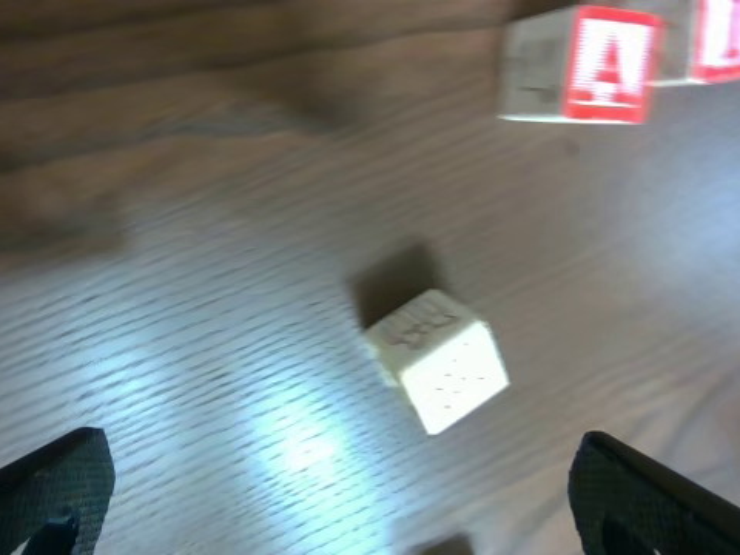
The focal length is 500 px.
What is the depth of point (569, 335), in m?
0.209
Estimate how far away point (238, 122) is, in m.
0.141
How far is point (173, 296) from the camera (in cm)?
14.8
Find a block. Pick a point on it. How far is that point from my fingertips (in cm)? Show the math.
Where the fingertips would meet: pixel (331, 455), depth ≈ 9.5 cm
Block: pixel (433, 346), depth ≈ 15.0 cm
Forward = object depth − fingertip depth = 15.0 − 9.5 = 5.5 cm
Right of the fingertips ≈ 3.0 cm
Down from the fingertips ≈ -1.4 cm
Straight-line distance = √(forward² + right² + down²) = √(5.5² + 3.0² + (-1.4)²) = 6.4 cm
